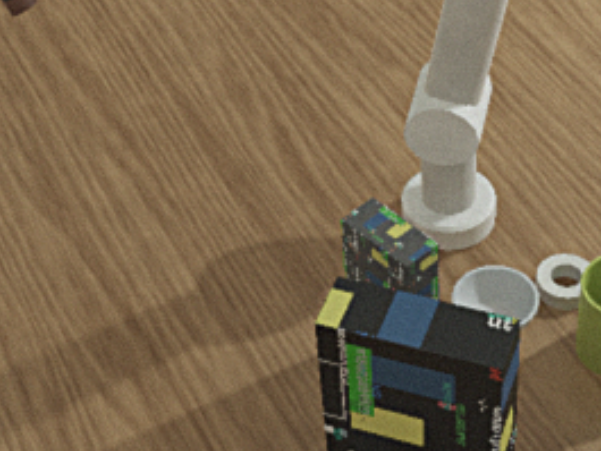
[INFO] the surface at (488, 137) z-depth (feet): 6
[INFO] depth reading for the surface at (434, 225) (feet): 5
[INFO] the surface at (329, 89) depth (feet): 6
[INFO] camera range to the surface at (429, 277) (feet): 4
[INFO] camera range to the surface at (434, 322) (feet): 4
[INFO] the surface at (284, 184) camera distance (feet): 5
